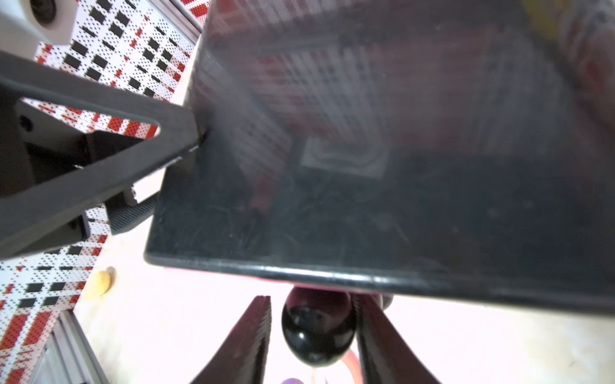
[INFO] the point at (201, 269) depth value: 85 mm.
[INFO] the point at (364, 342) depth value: 79 mm.
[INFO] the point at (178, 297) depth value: 347 mm.
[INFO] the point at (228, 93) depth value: 105 mm.
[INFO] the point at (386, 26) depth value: 86 mm.
